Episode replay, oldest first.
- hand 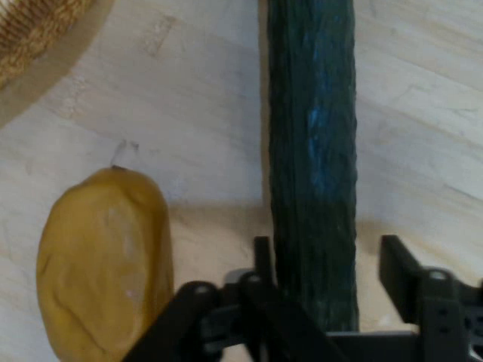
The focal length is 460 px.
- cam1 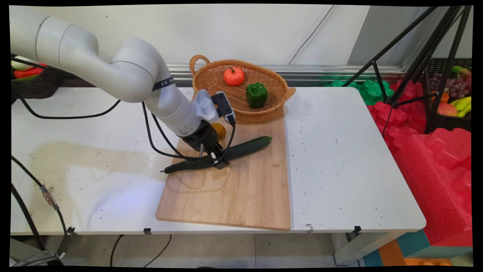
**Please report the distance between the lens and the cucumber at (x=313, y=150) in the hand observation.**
17.5 cm.

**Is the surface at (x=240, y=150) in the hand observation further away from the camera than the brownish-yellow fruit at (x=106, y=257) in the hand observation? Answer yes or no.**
Yes.

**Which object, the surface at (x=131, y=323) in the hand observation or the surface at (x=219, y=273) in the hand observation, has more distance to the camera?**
The surface at (x=219, y=273) in the hand observation.

